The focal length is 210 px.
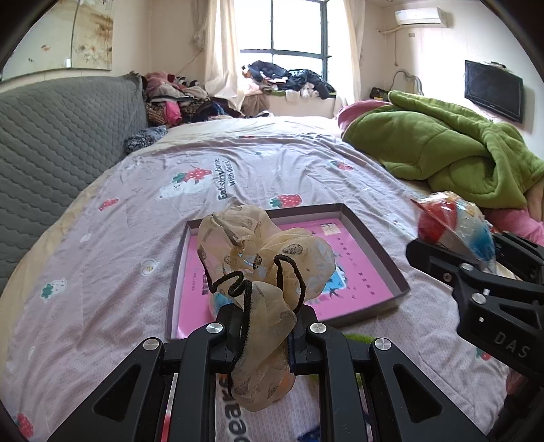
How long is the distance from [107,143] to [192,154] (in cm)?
60.1

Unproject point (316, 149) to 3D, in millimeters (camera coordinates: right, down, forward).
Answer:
(174, -307, 712)

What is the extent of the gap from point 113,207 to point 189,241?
0.30 m

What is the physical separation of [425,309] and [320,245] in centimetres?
24.8

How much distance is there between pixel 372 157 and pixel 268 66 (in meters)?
2.70

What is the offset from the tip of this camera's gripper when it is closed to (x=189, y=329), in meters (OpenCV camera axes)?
(-0.095, 0.081, 0.090)

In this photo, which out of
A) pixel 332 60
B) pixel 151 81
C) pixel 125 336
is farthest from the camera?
pixel 332 60

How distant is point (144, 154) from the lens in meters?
0.77

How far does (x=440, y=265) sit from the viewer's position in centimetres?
8.6

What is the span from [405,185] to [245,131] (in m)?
0.84

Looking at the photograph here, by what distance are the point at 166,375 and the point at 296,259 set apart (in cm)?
7.6

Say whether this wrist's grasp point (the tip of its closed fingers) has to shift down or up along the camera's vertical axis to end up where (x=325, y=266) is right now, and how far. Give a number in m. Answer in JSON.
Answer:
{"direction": "up", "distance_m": 0.018}

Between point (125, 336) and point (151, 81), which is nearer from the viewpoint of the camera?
point (125, 336)

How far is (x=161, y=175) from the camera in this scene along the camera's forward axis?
56.7 centimetres

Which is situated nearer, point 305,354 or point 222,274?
point 305,354

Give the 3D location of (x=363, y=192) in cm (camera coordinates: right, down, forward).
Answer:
(23.9, -10.3, 48.4)

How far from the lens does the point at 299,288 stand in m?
0.09

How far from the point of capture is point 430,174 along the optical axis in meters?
0.51

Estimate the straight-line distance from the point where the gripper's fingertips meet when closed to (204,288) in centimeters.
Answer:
17.3

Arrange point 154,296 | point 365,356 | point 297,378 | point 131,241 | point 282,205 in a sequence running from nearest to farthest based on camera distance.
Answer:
1. point 365,356
2. point 297,378
3. point 154,296
4. point 131,241
5. point 282,205

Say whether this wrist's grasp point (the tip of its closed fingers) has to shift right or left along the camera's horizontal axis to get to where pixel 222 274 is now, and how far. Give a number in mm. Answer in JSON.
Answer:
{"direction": "left", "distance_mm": 21}

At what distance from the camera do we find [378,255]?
0.954 ft

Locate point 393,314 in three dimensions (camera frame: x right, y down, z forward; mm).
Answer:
(164, 107, 226)

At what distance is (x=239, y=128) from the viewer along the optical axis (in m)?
1.11

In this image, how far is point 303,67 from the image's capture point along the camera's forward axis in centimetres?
254.3

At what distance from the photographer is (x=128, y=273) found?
0.919 ft
